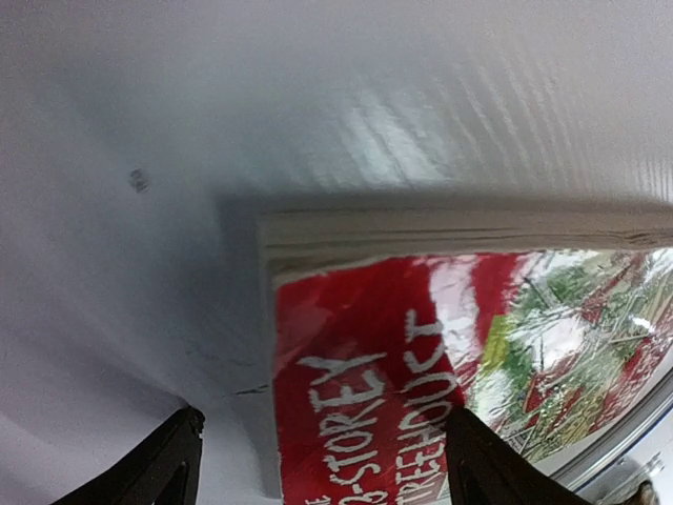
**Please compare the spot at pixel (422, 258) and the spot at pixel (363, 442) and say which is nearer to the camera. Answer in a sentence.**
Comparing the spot at pixel (422, 258) and the spot at pixel (363, 442), the smaller distance from the camera belongs to the spot at pixel (422, 258).

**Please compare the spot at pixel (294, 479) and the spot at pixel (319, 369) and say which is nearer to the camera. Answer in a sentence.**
Comparing the spot at pixel (294, 479) and the spot at pixel (319, 369), the smaller distance from the camera belongs to the spot at pixel (319, 369).

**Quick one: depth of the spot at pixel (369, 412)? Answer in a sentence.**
From the viewpoint of this photo, the spot at pixel (369, 412) is 3.2 in away.

